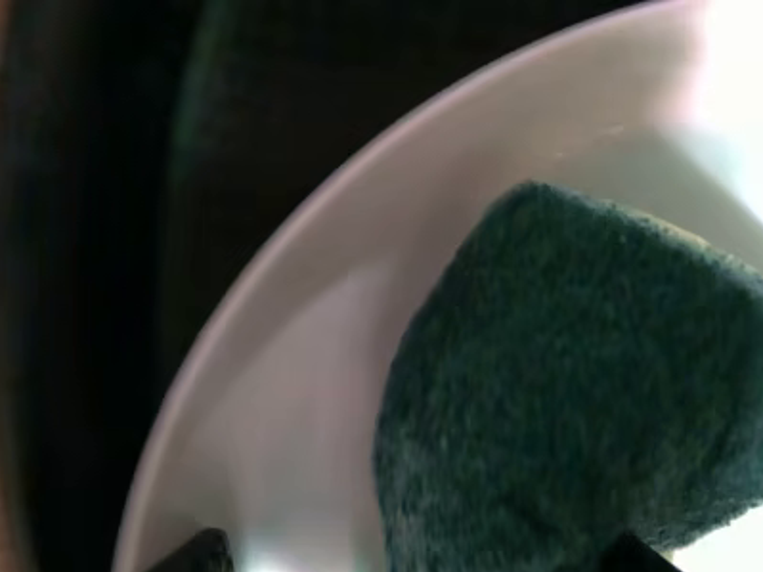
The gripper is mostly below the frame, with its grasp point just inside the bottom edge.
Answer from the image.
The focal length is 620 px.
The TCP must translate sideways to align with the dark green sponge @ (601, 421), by 0.029 m to the right.
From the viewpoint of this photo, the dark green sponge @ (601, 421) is 0.092 m away.
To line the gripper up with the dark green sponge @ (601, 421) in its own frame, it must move 0.021 m up.
